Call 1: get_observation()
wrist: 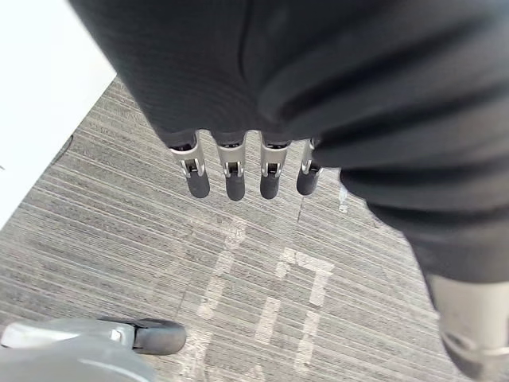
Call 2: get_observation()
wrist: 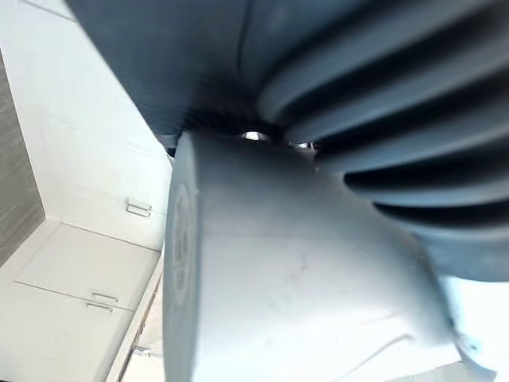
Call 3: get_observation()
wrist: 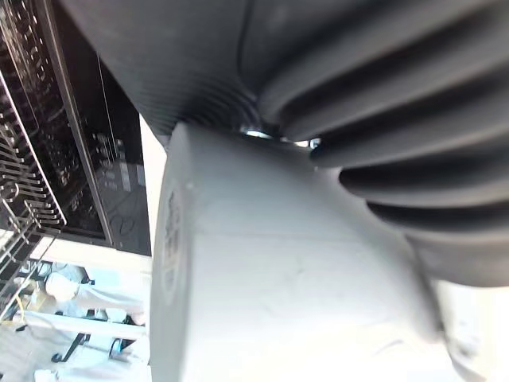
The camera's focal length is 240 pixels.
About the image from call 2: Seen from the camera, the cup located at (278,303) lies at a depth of sixty millimetres.
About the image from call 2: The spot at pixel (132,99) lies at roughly seventy-one millimetres from the camera.
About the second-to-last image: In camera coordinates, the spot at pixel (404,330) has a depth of seventy-one millimetres.
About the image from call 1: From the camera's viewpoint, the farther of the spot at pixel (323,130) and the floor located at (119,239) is the floor located at (119,239).
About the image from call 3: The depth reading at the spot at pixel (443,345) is seventy-seven millimetres.
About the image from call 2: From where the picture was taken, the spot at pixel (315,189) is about seventy millimetres away.
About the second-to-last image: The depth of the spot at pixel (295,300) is sixty-one millimetres.
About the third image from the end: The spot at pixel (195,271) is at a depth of five hundred fifty-four millimetres.
